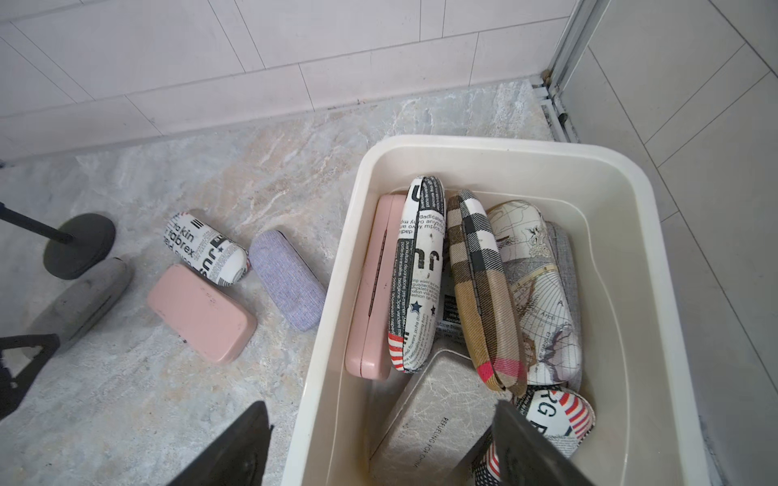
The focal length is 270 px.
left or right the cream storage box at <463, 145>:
right
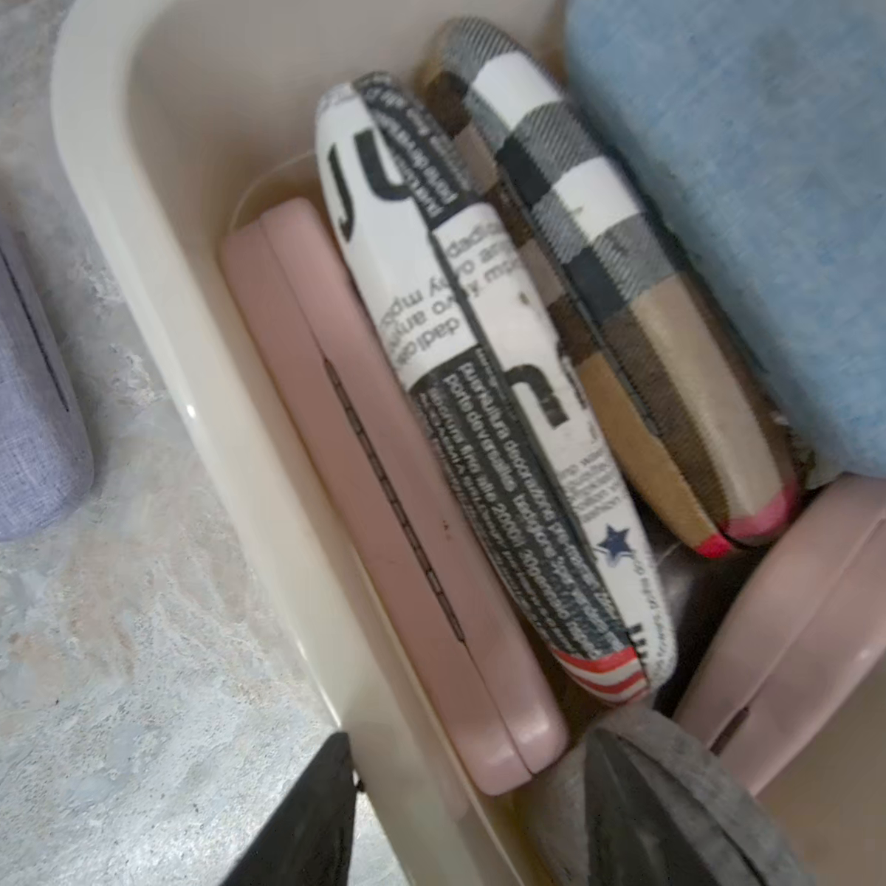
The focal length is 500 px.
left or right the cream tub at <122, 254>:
left
